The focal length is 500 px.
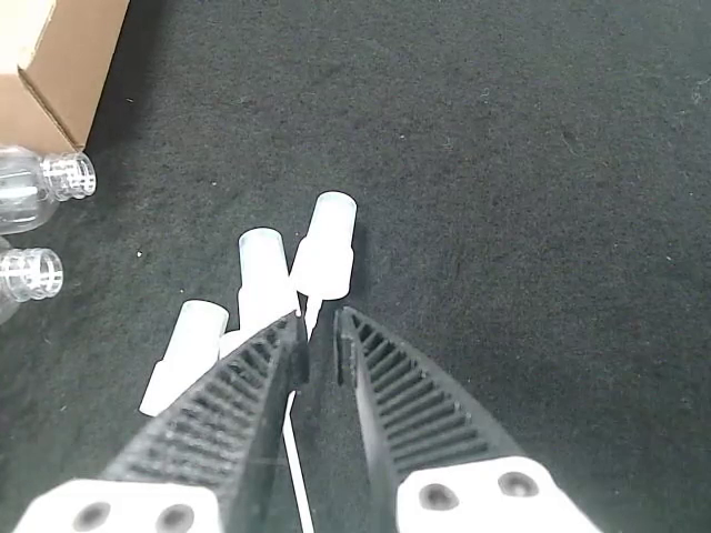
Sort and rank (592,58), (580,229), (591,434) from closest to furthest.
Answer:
(591,434)
(580,229)
(592,58)

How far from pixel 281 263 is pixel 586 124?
16.5 centimetres

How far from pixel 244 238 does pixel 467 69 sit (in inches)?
5.98

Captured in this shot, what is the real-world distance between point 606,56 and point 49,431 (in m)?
0.31

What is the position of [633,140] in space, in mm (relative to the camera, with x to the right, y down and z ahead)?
(136, -58, 243)

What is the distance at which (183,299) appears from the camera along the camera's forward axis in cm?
20.7

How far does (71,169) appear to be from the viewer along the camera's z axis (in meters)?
0.21

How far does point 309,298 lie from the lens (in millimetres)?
203

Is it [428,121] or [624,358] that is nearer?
[624,358]

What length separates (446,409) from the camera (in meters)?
0.10

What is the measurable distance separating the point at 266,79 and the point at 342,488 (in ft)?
0.66

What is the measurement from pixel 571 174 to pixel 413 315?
10.4 cm

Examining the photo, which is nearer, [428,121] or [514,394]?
[514,394]

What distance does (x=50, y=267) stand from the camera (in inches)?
7.69

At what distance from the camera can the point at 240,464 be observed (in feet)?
0.28

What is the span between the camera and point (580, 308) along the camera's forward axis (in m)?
0.20

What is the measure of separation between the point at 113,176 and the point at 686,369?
0.26 meters

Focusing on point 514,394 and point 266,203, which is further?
point 266,203

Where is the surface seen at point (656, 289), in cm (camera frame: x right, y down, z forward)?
(12.6, 1.2, 20.7)

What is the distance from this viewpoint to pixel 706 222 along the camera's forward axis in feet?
0.72

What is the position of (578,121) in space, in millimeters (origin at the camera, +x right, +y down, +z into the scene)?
(113, -68, 249)

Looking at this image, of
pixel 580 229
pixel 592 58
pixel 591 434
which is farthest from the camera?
pixel 592 58

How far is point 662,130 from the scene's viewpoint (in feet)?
0.80
